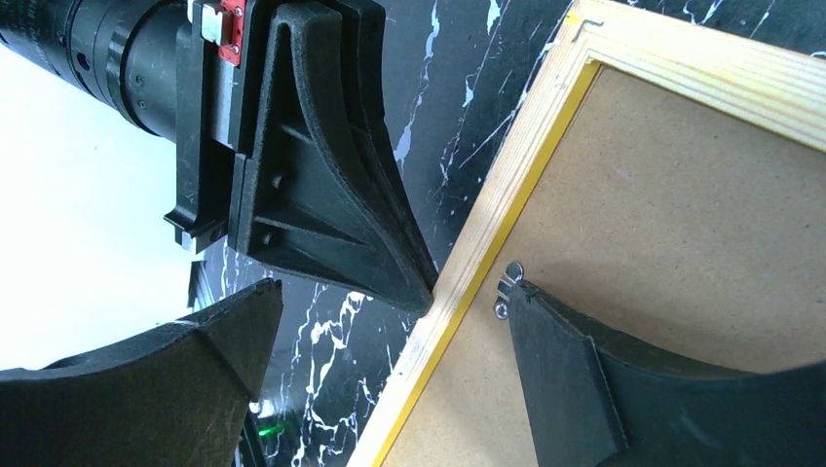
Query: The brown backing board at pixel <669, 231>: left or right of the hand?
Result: right
